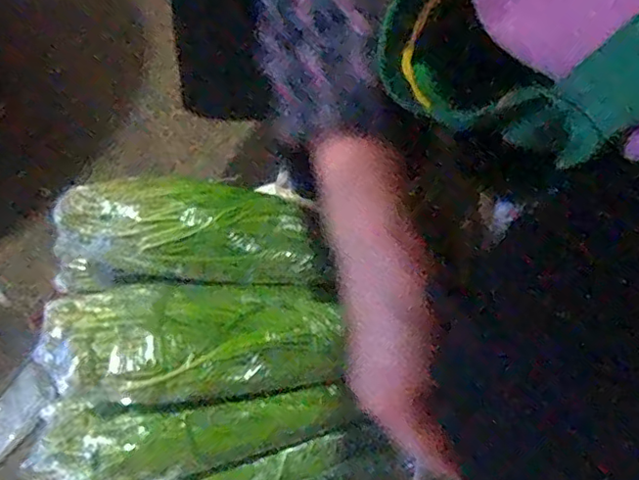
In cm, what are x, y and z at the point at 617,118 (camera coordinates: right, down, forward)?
(10.5, -4.3, 21.0)

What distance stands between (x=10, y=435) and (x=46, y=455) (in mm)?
182

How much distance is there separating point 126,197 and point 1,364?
276mm

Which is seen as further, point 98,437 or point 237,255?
point 237,255

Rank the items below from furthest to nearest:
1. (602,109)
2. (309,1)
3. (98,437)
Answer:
(98,437)
(309,1)
(602,109)

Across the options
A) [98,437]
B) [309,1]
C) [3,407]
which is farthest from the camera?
[3,407]

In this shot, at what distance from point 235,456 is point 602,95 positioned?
37.0 centimetres

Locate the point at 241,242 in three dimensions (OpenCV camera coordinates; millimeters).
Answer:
(-66, 2, 483)

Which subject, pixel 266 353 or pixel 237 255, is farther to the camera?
pixel 237 255

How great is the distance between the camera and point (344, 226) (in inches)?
12.18

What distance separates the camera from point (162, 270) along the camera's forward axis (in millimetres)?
475

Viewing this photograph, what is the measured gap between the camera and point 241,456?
454mm

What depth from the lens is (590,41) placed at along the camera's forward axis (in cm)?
24.3

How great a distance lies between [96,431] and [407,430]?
234 mm

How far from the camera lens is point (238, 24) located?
552 mm

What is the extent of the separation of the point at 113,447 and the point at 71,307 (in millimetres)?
119

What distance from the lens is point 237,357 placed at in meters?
0.406

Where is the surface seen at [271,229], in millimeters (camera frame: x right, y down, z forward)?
(-42, -9, 495)

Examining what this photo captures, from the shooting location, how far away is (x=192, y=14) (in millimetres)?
521

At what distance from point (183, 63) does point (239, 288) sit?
21.9 centimetres

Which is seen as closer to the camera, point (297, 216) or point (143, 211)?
point (143, 211)

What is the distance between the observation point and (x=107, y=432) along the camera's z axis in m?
0.398

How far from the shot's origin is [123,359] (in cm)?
37.2
